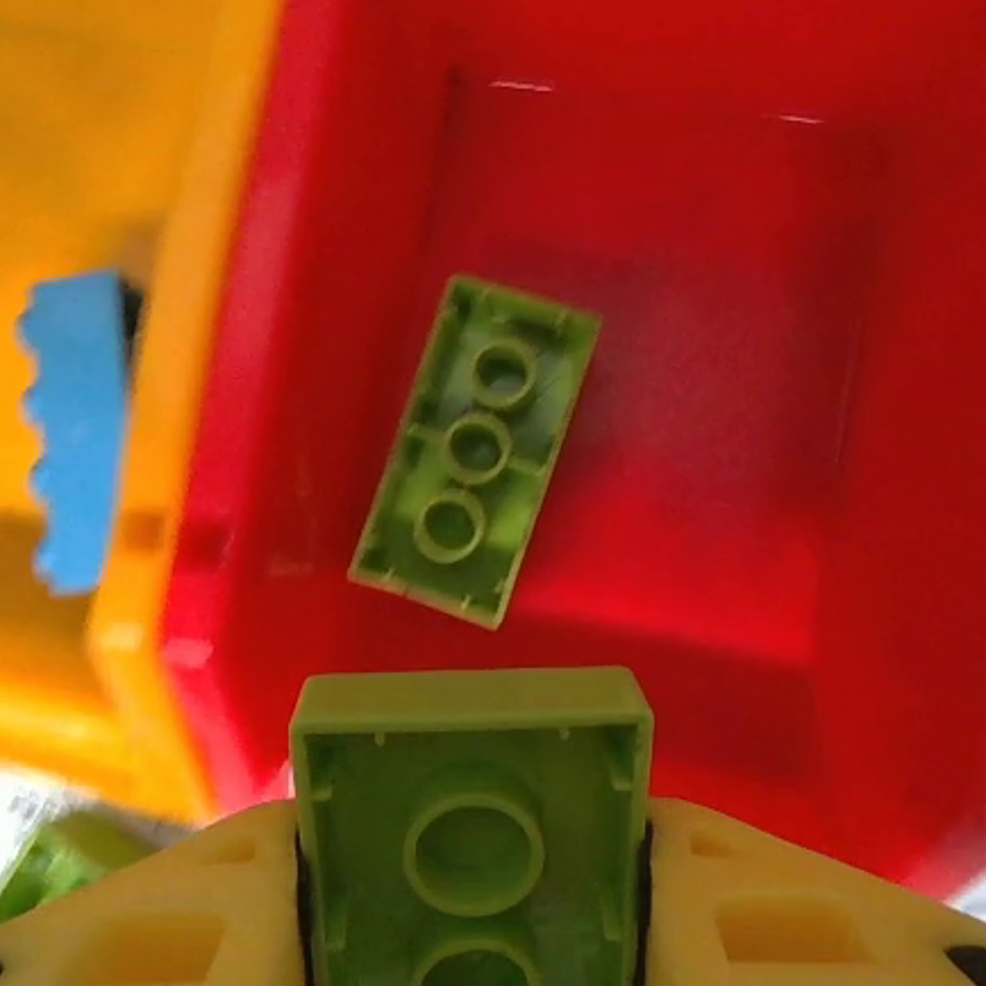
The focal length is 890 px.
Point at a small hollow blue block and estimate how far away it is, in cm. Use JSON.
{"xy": [76, 330], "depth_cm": 17.8}
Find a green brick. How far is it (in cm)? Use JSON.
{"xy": [469, 803], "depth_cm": 7.7}
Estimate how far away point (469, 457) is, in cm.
17.8
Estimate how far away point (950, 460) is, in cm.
13.4
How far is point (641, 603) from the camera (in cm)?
19.3
